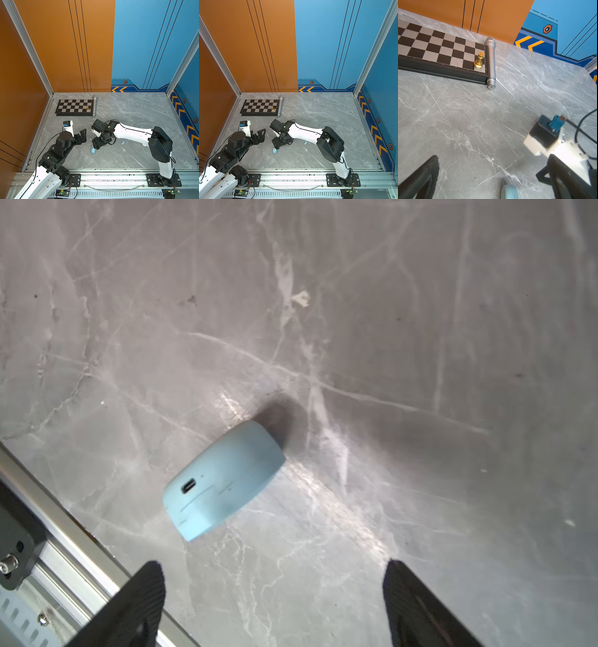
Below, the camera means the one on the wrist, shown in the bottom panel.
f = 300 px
The width of the case at (224, 478) is 0.026 meters.
The actual length of the case at (224, 478) is close to 0.054 meters.
